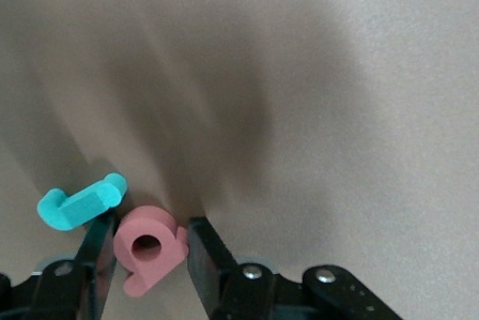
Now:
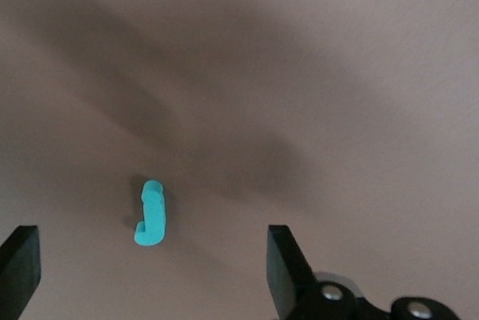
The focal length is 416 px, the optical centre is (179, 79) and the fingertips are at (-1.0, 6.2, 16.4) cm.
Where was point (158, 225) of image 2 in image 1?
[83, 215]
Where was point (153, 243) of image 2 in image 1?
[58, 227]
